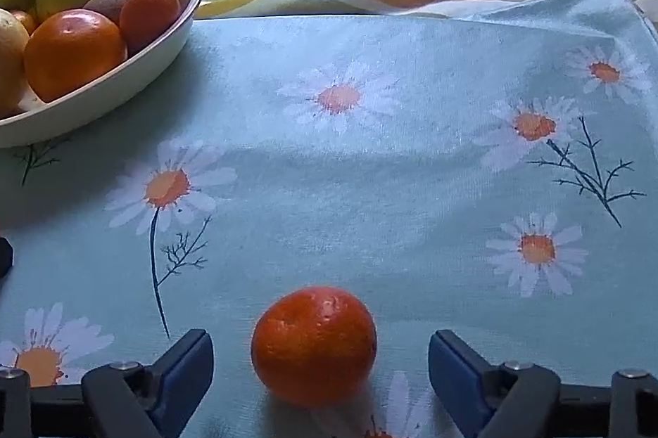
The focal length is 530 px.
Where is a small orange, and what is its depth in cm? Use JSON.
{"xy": [315, 340], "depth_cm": 14.5}
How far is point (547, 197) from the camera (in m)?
0.208
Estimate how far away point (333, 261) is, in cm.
20.2
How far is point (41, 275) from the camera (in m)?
0.215
